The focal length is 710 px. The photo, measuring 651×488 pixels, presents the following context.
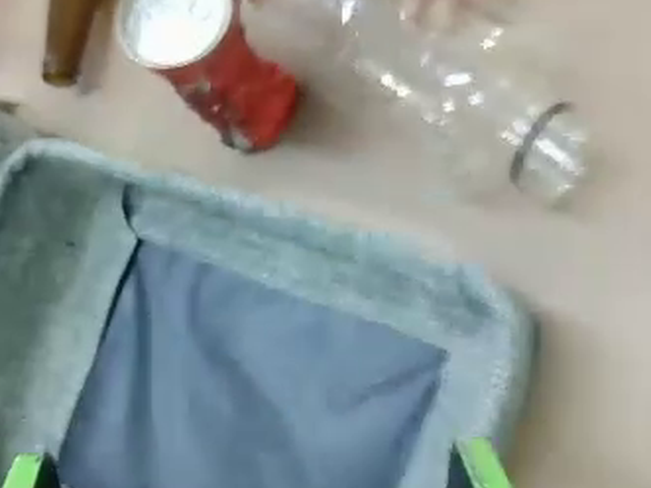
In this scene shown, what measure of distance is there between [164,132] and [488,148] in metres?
0.21

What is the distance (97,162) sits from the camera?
0.33 m

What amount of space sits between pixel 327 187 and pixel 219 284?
0.08 m

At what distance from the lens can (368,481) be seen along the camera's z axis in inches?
12.52

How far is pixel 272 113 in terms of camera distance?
370 mm

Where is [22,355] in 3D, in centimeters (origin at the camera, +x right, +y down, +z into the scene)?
(-18.3, 6.7, 40.3)

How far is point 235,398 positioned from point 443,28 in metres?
0.22

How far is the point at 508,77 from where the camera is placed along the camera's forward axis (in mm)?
343

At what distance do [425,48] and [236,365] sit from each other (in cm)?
19.2

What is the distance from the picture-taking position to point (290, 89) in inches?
14.68

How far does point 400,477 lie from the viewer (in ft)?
1.02

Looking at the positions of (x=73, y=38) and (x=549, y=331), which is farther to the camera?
(x=73, y=38)

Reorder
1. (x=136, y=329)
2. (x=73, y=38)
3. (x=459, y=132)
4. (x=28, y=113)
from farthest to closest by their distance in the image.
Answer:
(x=28, y=113) → (x=73, y=38) → (x=136, y=329) → (x=459, y=132)

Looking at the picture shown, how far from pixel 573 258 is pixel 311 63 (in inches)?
7.20

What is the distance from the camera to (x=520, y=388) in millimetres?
267

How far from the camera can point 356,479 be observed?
321 millimetres

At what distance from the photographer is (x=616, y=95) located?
1.060ft

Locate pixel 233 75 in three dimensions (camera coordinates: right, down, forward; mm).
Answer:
(-41, -76, 315)

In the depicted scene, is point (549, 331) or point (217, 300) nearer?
point (549, 331)

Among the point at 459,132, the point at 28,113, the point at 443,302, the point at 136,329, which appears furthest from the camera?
the point at 28,113

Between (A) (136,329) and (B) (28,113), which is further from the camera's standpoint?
(B) (28,113)

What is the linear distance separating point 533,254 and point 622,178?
0.06 meters

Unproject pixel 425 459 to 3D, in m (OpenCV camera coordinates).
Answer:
(0.046, 0.095, 0.307)
